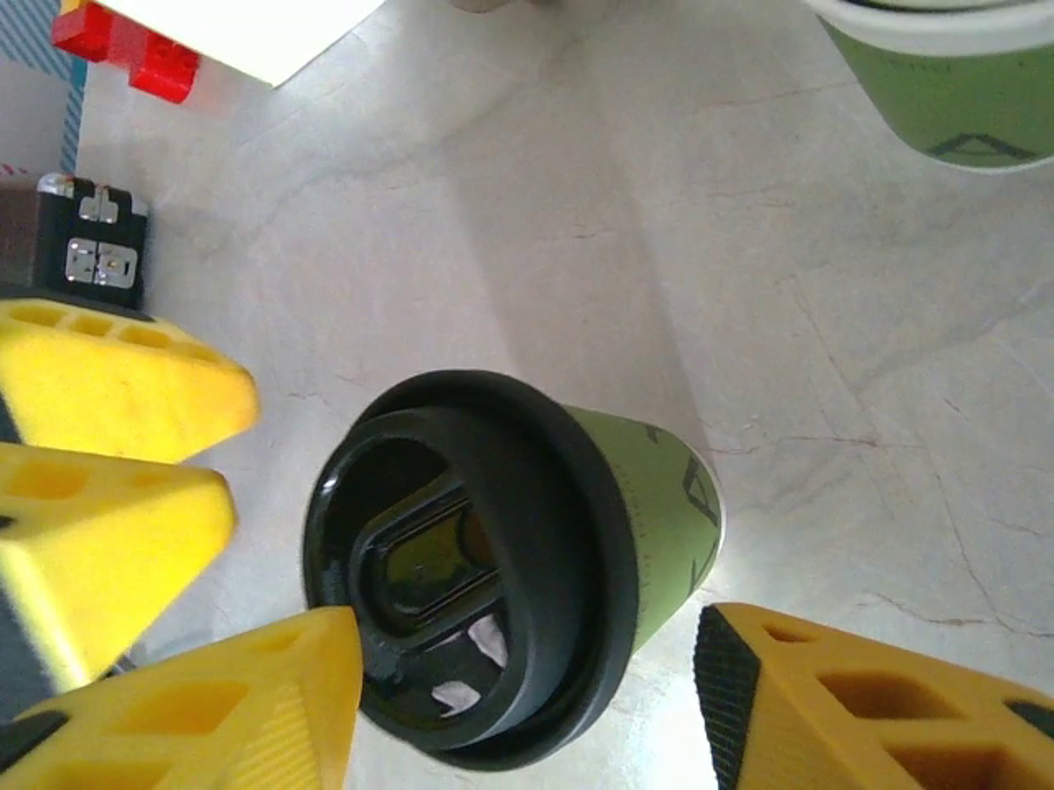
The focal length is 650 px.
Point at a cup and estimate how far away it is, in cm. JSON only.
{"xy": [511, 535], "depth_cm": 11.8}
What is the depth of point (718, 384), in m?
0.222
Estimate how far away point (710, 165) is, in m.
0.226
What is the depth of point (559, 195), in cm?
26.2
